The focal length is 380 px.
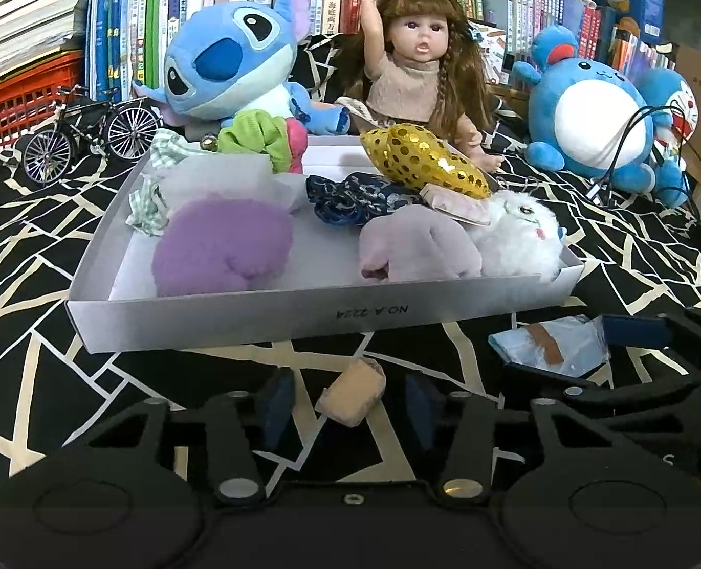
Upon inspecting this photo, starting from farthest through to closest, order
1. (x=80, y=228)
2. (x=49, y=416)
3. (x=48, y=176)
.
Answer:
(x=48, y=176) > (x=80, y=228) > (x=49, y=416)

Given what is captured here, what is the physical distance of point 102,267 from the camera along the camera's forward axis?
192 millimetres

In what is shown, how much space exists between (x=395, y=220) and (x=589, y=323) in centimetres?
13.8

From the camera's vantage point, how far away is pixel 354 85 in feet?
1.46

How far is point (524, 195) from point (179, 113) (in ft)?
1.14

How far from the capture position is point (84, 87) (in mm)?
338

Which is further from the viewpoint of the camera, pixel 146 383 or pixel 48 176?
pixel 48 176

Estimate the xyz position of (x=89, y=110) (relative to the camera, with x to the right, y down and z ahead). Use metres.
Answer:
(-0.304, -0.203, 0.333)

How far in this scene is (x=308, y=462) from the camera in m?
0.14

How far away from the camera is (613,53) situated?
52.3 centimetres

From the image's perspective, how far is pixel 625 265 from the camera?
0.977 ft

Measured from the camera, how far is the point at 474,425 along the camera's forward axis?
7.9cm

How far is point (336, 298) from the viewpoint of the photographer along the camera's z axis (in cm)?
18.0

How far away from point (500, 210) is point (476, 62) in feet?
0.88

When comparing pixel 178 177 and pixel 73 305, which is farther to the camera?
pixel 178 177

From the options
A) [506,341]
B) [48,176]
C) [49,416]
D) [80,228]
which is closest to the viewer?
[49,416]

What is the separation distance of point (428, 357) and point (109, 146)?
1.350 feet

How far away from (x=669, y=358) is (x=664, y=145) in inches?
20.63

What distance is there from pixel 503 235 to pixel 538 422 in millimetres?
173

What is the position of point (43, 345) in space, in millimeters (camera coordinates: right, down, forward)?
(-174, 34, 163)

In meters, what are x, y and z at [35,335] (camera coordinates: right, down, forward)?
(-0.185, 0.030, 0.166)

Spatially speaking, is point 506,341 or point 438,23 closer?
point 506,341

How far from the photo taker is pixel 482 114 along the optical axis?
1.353ft
